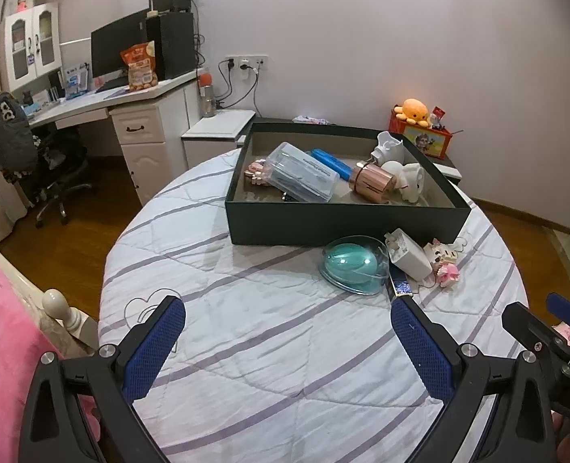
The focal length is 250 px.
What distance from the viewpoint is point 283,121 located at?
1.331 m

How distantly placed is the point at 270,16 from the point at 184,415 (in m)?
1.505

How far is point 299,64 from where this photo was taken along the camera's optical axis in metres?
1.135

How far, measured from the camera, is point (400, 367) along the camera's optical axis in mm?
176

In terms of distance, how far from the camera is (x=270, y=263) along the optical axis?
0.254 metres

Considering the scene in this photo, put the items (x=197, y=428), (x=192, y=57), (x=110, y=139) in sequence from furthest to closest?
(x=110, y=139) → (x=192, y=57) → (x=197, y=428)

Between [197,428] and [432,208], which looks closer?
[197,428]

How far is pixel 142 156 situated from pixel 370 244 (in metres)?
1.202

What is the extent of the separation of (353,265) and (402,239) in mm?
58

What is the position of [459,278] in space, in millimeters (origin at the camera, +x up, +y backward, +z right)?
(-57, -239, 206)

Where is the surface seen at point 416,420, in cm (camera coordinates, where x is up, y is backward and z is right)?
(-15.5, -13.7, 10.7)

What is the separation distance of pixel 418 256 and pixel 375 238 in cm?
5.2

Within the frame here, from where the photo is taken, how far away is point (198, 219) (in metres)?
0.295

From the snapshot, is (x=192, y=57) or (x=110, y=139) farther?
(x=110, y=139)

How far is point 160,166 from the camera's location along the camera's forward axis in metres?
1.096

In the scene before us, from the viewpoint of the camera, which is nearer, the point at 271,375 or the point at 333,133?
the point at 271,375

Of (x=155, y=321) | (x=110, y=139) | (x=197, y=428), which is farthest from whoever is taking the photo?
(x=110, y=139)

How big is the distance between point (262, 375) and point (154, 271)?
0.154 meters

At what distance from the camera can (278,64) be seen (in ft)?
3.766

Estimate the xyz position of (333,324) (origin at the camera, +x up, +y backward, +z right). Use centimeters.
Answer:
(-8.3, -20.9, 4.3)

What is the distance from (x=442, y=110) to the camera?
114.7cm

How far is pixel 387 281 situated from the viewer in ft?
0.777

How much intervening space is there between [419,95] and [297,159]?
1318 millimetres
